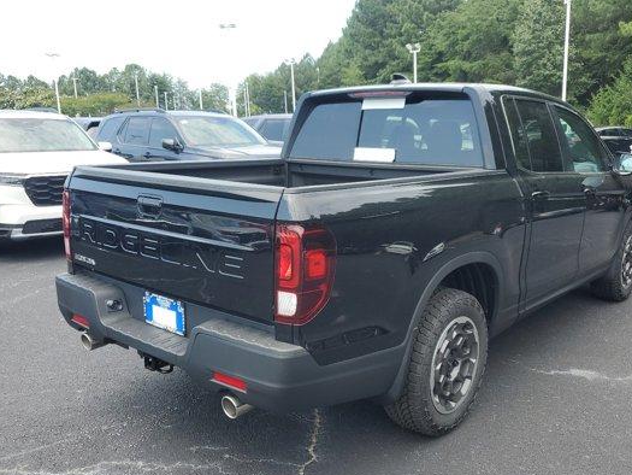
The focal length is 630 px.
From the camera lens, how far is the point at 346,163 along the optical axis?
433 centimetres

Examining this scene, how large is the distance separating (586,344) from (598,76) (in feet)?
132

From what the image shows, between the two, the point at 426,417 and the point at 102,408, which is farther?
the point at 102,408

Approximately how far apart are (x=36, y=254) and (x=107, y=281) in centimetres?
521

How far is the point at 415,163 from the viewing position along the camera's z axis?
13.0 ft

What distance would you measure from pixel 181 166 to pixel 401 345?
6.57ft

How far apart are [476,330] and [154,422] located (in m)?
1.90

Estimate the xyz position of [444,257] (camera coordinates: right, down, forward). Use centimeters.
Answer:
(64, 10, 311)

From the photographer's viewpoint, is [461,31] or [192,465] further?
[461,31]

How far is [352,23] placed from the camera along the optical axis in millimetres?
77667

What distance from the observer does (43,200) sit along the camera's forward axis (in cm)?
761

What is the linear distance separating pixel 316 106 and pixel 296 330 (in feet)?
8.15

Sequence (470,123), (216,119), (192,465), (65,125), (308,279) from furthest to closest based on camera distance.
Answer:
1. (216,119)
2. (65,125)
3. (470,123)
4. (192,465)
5. (308,279)

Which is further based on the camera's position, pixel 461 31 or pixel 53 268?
pixel 461 31

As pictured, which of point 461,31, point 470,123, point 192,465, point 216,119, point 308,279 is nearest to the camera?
point 308,279

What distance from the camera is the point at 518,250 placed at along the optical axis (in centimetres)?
376

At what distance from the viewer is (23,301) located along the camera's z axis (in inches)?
238

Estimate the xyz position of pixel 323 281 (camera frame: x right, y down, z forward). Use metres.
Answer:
(0.03, 0.18, 2.57)

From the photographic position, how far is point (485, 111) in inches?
146

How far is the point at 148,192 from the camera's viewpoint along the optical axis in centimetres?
307

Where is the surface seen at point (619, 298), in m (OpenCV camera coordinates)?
(2.78, 0.56, 5.66)

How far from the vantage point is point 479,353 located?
3.47 metres

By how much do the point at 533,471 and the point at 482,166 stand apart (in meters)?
1.70
